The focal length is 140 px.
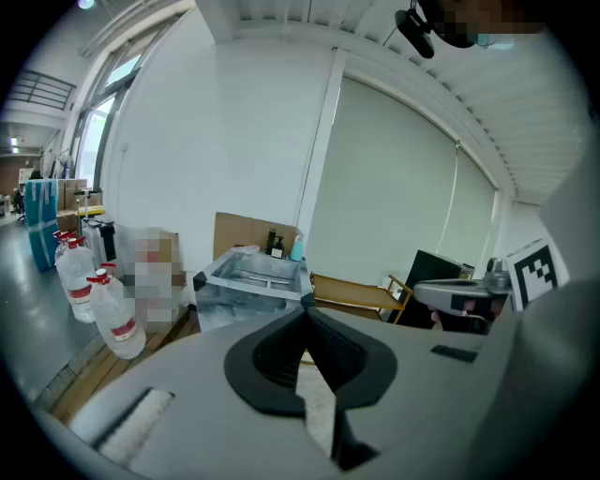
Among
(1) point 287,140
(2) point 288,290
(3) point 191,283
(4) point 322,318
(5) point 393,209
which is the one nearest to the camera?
(4) point 322,318

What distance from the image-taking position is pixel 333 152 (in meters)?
1.082

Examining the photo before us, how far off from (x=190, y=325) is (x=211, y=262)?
0.580 m

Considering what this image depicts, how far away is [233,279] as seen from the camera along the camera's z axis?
75.4 cm

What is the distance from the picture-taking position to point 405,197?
4.006 feet

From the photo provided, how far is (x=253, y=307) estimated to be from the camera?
1.706 feet

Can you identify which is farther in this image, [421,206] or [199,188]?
[421,206]

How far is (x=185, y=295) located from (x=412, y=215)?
2.373 meters

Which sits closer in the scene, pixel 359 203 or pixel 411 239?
pixel 359 203

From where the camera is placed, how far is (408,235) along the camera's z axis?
131.9cm

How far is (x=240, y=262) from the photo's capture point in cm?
86.8

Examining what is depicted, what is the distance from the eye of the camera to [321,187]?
3.734 feet

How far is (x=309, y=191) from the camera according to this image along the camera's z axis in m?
0.945

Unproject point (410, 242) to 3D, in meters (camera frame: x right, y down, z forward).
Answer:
(1.199, 0.042, 1.340)

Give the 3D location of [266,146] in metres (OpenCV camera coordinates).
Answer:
(-0.242, -0.642, 0.873)

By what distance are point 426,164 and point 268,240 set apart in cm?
181.2

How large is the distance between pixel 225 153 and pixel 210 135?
0.694 ft

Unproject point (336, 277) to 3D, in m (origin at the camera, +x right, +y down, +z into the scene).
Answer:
(0.341, 0.380, 1.345)

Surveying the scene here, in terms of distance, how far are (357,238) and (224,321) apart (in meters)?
1.202

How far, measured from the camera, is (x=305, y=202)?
3.147 feet

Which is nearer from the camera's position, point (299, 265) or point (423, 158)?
point (299, 265)

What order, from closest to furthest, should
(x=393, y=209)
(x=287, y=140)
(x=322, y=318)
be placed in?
1. (x=322, y=318)
2. (x=287, y=140)
3. (x=393, y=209)

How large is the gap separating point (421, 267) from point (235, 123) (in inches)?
71.39
